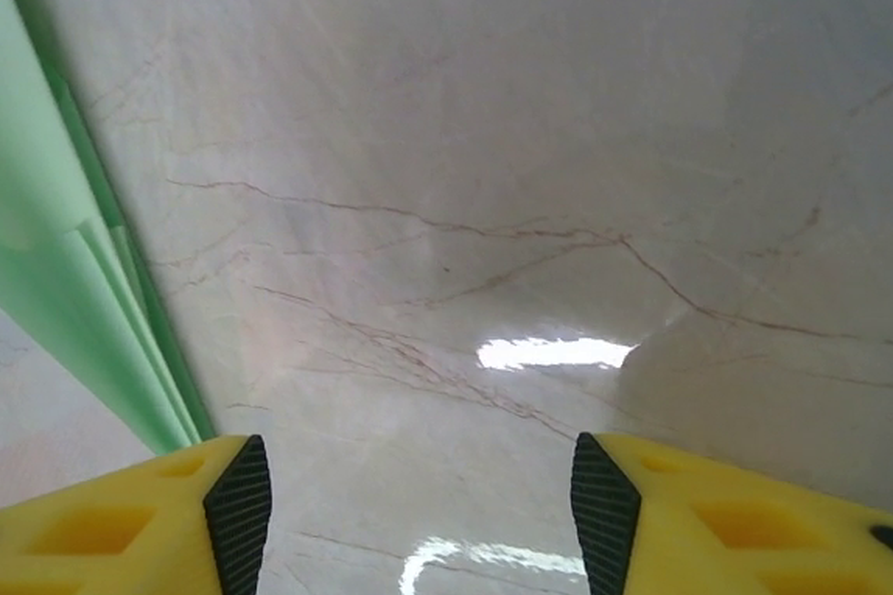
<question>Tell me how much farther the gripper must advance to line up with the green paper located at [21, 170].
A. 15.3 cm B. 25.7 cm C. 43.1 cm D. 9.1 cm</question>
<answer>D</answer>
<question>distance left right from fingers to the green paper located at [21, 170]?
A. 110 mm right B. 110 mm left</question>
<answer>B</answer>
